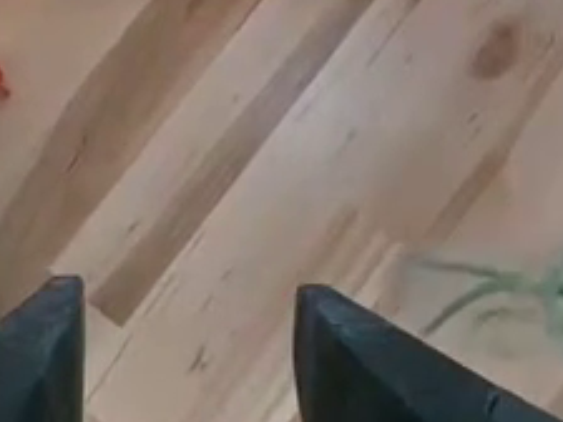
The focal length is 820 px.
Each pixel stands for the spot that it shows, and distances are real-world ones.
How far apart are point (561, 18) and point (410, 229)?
5.32 inches

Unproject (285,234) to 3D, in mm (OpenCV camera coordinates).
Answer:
(0, 11, 399)

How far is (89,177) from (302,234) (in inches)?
4.19

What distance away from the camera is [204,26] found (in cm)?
40.2

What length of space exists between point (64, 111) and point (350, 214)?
0.484 feet

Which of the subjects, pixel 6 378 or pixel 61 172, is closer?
pixel 6 378

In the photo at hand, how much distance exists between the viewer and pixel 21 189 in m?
0.375

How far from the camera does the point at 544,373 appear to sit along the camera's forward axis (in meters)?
0.418

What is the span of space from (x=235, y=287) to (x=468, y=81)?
156mm

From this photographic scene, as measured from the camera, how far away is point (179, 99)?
395mm

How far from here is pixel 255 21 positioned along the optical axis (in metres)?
0.407

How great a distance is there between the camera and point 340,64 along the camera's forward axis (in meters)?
0.414

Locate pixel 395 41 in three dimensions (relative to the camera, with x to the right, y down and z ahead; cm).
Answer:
(5.5, -8.5, 42.1)

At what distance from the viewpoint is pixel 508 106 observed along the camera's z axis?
0.430 meters

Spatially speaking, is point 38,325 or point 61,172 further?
point 61,172

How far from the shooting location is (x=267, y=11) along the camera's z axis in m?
0.409

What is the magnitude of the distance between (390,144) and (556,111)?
86mm

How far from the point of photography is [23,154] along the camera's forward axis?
377 mm

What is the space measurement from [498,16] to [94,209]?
0.226m

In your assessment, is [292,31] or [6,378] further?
[292,31]

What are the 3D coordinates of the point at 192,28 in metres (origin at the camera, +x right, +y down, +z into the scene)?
(-0.045, -0.090, 0.400)
